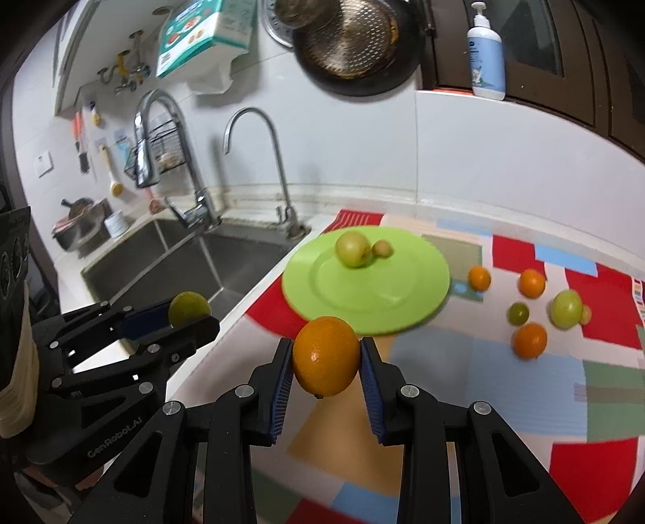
The spot at [206, 288] is how far from the camera? A rough figure will do. Answer: Depth: 64cm.
The pale green fruit near [354, 249] is how far from the camera? A rough figure will do. (Use "n/a" if it's out of view.) Answer: 33cm from the camera.
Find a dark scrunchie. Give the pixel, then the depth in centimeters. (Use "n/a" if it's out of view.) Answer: n/a
How distant is the little dark green fruit near [518, 313] from the spot at [399, 293]? A rough figure will do. (Use "n/a" if it's out of view.) Answer: Just about 15cm.
Which of the spot at [327, 146] or the spot at [437, 367] is the shorter distance from the camera? Answer: Closer: the spot at [437, 367]
Give the pixel coordinates of the patchwork cloth. (Use "n/a" if it's out of view.) Answer: [464, 363]
Locate an orange with one point. (Use "n/a" if it's out of view.) Answer: [325, 362]
